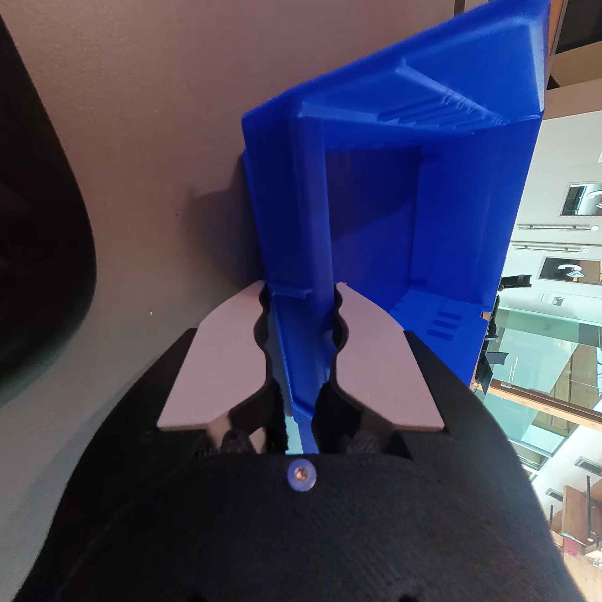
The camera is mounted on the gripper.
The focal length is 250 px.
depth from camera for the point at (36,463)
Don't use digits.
Eighty-four millimetres.

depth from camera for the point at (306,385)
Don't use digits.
One hundred forty millimetres.

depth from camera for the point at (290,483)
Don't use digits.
Fifty-two millimetres.

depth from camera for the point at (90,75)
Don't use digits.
Seventy-five millimetres.

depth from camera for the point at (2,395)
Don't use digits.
Seventy-four millimetres.

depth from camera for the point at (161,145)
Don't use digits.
Ninety-three millimetres.

